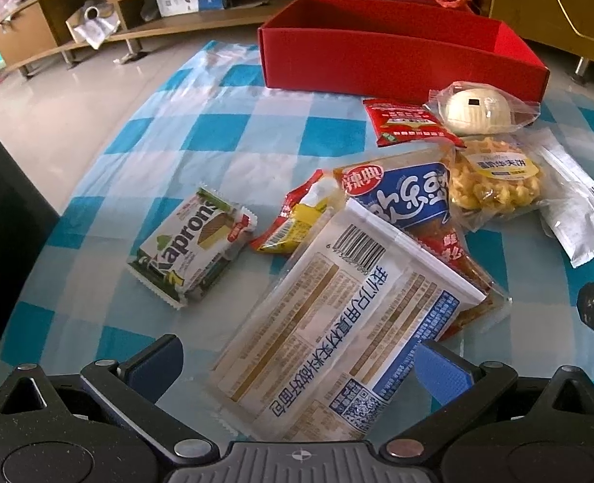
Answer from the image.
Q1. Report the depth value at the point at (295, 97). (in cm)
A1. 34 centimetres

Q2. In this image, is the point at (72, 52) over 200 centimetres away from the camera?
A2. no

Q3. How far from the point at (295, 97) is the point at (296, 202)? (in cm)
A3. 15 centimetres

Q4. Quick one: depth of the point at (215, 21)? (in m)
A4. 0.86 metres

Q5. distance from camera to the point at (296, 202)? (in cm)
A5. 24 centimetres

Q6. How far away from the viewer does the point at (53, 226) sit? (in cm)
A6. 29 centimetres

